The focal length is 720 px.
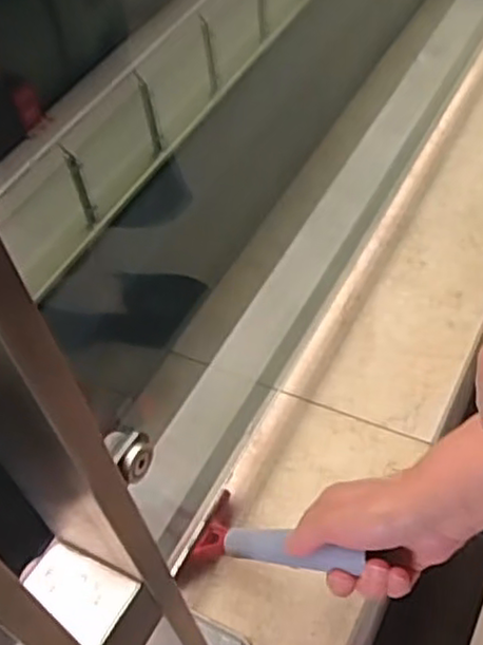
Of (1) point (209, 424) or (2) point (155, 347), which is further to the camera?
(2) point (155, 347)

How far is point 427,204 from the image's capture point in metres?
0.795

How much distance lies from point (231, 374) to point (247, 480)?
0.110m

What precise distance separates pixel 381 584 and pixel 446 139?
60.4 cm

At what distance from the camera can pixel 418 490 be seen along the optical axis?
39.6 centimetres

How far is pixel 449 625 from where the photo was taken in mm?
750

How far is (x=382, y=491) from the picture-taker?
0.408 meters

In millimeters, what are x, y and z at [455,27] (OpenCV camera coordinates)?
(291, -399, 982)

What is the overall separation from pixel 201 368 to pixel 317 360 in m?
0.112

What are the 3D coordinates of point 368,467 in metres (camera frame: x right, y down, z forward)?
(0.108, 0.123, 0.602)

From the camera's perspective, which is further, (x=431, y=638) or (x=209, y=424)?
(x=431, y=638)

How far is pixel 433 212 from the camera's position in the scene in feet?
2.585

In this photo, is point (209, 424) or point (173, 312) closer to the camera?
point (209, 424)

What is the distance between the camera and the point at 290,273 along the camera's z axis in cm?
74.3

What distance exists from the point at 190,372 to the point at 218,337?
0.048 meters

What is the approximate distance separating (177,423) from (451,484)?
0.301 m

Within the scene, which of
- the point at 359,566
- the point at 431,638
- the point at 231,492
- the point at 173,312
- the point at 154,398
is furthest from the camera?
the point at 173,312

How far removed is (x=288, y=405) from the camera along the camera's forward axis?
65.2cm

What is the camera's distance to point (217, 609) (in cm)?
54.0

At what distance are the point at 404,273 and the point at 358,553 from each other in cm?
37.8

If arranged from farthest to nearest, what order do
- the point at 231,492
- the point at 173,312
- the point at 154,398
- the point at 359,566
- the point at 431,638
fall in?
the point at 173,312 → the point at 431,638 → the point at 154,398 → the point at 231,492 → the point at 359,566

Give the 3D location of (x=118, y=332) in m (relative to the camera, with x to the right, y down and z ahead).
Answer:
(-0.144, 0.012, 0.845)

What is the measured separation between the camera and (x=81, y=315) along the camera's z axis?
32.36 inches
